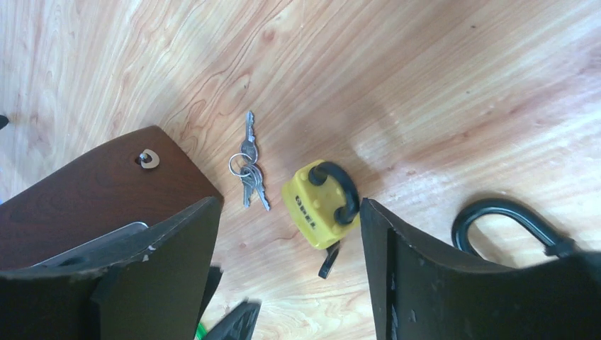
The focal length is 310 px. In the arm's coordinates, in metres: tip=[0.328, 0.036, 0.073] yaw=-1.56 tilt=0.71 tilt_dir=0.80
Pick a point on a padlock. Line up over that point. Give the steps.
Padlock: at (319, 195)
Going straight down, the gripper lands at: (313, 183)
Offset right in the image ≈ 0.004 m
Offset up in the image ≈ -0.006 m
Image right, in the arm's axes = (cos(yaw), sin(yaw)) = (cos(-1.56), sin(-1.56)) = (0.011, -1.000)
Image up, in the arm's axes = (-sin(yaw), cos(yaw)) = (1.000, 0.011)
Move = offset right · image right + offset up · image up = 0.004 · (0.011, -1.000) + (-0.006) · (1.000, 0.011) = (-0.006, -0.004) m
Target = tip + move = (0.328, 0.036) + (-0.006, -0.004) = (0.322, 0.032) m
Distance to move = √((-0.006)² + (-0.004)²) = 0.007 m
Lined up already (within 0.02 m)? 0.007 < 0.02, so yes
